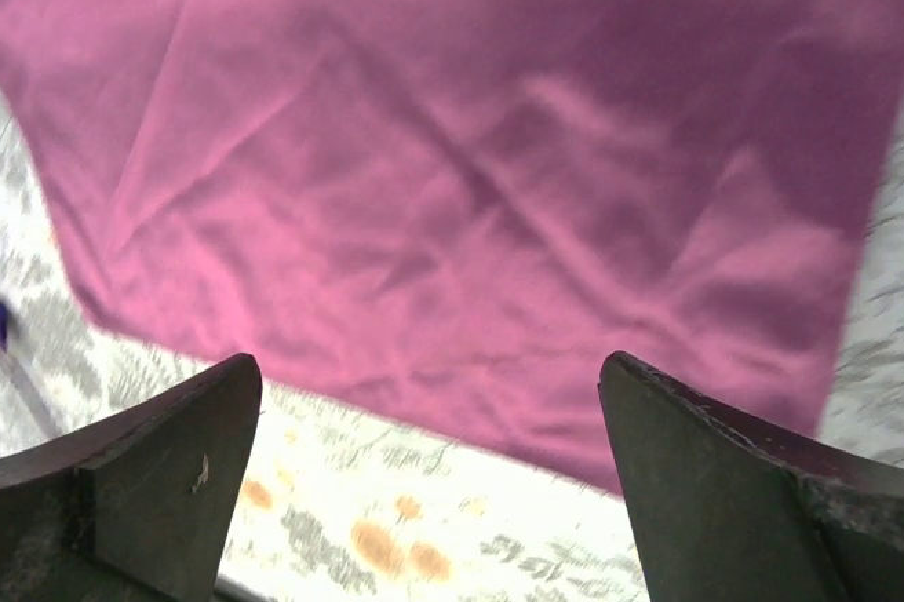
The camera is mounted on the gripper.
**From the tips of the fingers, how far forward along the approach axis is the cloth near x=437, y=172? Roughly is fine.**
Something like 11 cm.

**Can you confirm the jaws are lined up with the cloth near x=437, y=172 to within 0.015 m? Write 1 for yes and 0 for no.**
0

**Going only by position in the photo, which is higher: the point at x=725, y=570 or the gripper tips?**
The gripper tips are higher in the photo.

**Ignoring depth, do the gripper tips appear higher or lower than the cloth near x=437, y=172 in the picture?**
In the picture, the gripper tips appear lower than the cloth near x=437, y=172.

